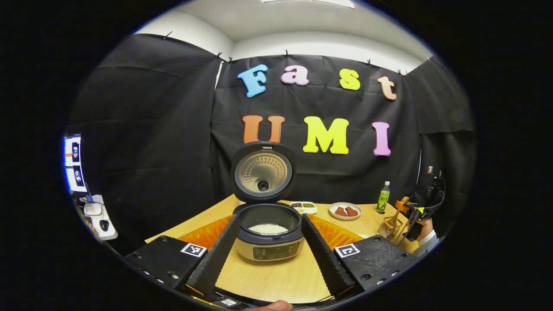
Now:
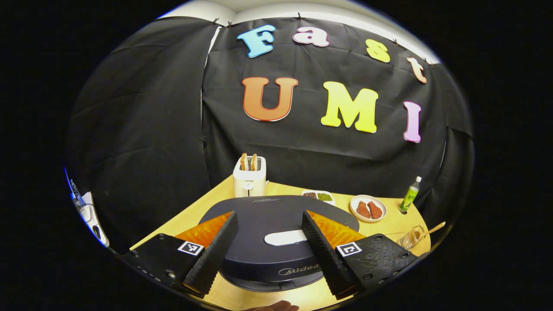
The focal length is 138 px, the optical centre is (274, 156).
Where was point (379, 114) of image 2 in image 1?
[349, 138]
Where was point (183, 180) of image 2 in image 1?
[192, 196]
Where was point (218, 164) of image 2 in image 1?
[222, 185]
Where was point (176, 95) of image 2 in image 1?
[189, 125]
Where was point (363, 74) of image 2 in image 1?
[335, 106]
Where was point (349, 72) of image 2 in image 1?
[324, 106]
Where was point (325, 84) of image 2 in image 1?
[306, 119]
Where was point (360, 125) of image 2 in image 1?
[335, 149]
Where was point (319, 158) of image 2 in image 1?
[303, 178]
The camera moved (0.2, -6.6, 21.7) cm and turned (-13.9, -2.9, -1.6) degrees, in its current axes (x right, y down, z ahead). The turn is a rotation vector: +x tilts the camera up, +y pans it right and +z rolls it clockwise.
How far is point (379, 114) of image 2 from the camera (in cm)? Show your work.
Match in image 1: (349, 138)
Lens distortion: too large to triangulate
Estimated depth: about 60.5 cm
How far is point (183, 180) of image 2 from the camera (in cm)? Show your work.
Match in image 1: (192, 196)
Lens distortion: too large to triangulate
Estimated depth: about 72.2 cm
